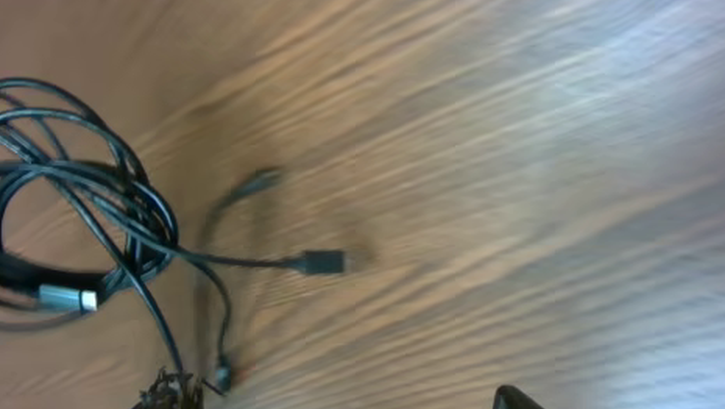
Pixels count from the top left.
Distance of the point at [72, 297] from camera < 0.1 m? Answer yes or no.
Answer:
no
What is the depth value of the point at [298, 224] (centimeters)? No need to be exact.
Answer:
34 cm or so.
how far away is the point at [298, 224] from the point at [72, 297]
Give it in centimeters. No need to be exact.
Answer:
Around 14 cm, point to point.
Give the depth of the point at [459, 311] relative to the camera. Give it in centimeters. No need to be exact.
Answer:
29 cm from the camera.
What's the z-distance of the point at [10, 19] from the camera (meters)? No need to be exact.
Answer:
It's 0.47 m away.
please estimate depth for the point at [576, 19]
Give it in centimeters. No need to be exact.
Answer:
Estimated at 24 cm.
